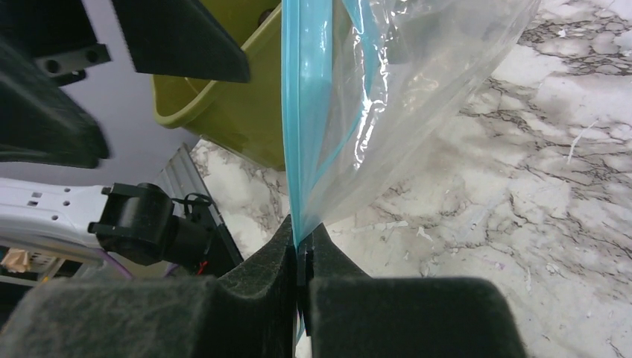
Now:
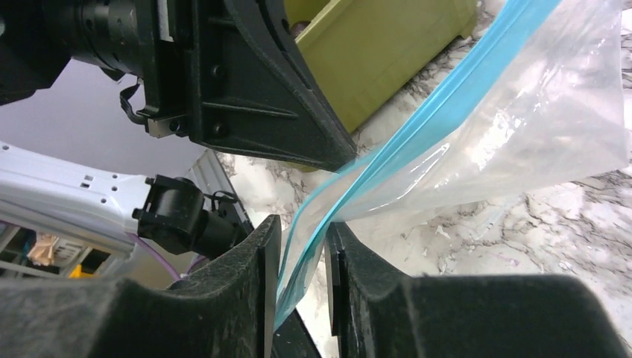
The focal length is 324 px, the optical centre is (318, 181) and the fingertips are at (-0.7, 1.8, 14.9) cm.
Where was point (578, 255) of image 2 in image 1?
[566, 257]
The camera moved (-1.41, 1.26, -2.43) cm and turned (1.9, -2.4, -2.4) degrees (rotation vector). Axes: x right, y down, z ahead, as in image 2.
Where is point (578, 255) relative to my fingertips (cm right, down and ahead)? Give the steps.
In image 1: (566, 257)
Lens distortion: small
Without the rotation = (566, 257) rotated by (-1.9, 2.4, 2.4) degrees = (587, 282)
Parallax in y = 282 - 255 = 27 px
Pixels from centre = 282 - 181 = 101 px
Depth = (focal length × move down - pixels from centre × move ahead) / parallax = (324 × 1.26 - 101 × (-2.43)) / 27 = (408.24 - (-245.43)) / 27 = 653.67 / 27 = 24.2 cm
Right of the camera ≈ 19.7 cm
Down from the camera ≈ 5.6 cm
Offset = (right, down, depth) - fingertips = (19.7, 5.6, 24.2) - (-0.7, 1.8, 14.9) = (20.4, 3.8, 9.3) cm
Between the fingers? no
